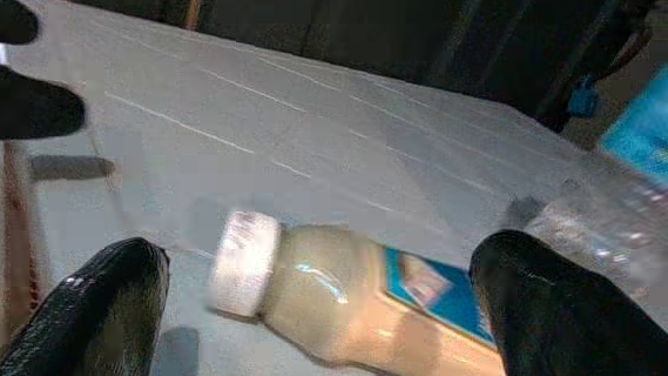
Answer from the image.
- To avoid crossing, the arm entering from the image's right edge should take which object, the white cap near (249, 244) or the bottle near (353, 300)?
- The bottle
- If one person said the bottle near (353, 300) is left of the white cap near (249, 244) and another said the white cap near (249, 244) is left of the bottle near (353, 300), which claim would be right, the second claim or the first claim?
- The second claim
